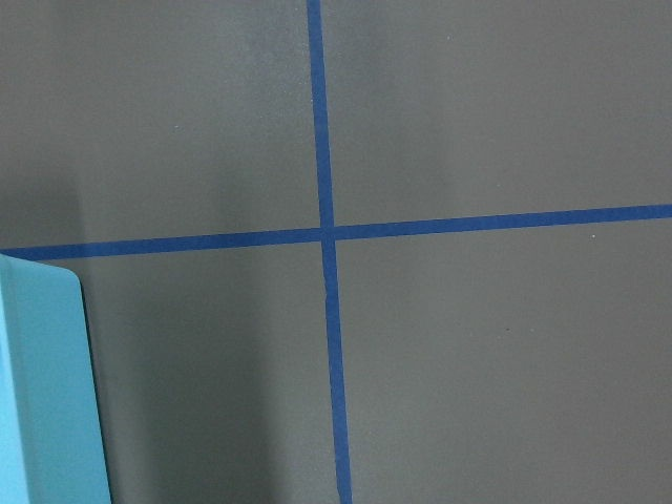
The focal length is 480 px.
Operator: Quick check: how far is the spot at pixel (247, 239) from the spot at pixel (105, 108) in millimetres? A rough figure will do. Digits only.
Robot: 138
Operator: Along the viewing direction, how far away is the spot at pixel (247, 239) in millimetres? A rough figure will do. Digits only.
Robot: 345
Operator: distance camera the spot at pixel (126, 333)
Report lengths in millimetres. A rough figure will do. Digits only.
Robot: 341
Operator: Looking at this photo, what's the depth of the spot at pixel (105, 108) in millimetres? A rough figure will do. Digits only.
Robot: 345
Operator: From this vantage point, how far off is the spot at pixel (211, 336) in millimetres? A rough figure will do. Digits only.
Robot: 343
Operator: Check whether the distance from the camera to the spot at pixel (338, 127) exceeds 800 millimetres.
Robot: No.
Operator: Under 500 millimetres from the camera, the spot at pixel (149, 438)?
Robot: Yes.
